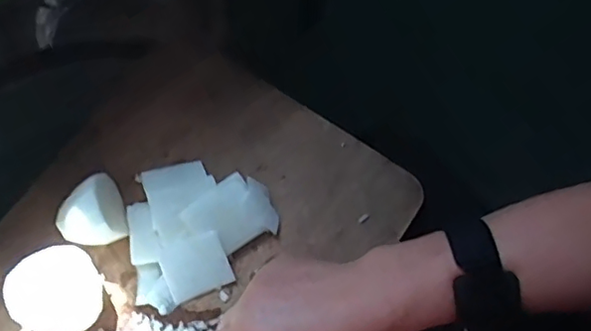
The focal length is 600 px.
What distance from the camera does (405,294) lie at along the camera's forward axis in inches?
13.78

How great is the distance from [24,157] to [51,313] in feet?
0.65

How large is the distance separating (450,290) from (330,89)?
3.274 ft

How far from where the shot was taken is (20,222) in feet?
1.68

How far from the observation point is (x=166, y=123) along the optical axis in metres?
0.54

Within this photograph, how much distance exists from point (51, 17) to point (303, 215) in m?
0.86

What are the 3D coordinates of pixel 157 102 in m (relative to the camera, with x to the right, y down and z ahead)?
(-0.127, -0.058, 0.545)

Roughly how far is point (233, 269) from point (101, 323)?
0.12 m

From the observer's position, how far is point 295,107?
555 mm

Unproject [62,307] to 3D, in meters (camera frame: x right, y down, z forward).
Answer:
(-0.186, 0.113, 0.467)

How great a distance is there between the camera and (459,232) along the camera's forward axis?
3.775 feet

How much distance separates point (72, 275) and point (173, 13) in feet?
2.83

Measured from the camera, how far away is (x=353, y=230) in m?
0.52

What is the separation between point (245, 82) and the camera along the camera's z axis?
57.1 cm

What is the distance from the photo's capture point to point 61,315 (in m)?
0.47

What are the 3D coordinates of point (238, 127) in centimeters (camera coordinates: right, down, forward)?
(-5.2, -3.5, 55.0)

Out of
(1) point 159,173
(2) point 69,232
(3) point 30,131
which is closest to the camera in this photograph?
(2) point 69,232

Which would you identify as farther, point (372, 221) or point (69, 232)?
point (372, 221)

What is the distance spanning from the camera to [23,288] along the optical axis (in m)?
0.45

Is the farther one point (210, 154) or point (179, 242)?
point (210, 154)

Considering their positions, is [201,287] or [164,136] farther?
[164,136]

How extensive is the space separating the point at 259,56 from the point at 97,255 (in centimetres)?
93.0

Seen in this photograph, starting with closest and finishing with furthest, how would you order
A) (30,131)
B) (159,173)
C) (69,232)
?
(69,232) → (159,173) → (30,131)
